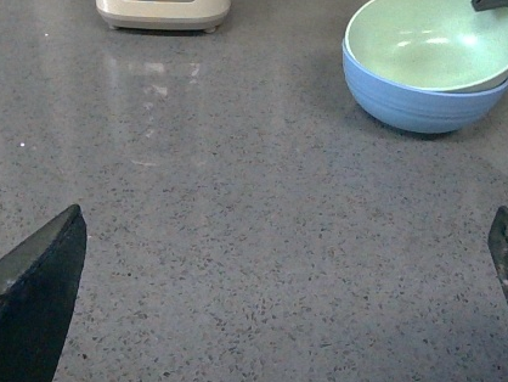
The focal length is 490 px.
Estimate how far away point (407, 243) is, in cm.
29.4
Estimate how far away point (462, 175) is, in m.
0.353
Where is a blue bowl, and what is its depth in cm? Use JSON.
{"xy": [404, 107], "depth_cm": 35.9}
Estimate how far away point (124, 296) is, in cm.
25.5
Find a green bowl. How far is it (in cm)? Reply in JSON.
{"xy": [421, 35], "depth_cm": 44.3}
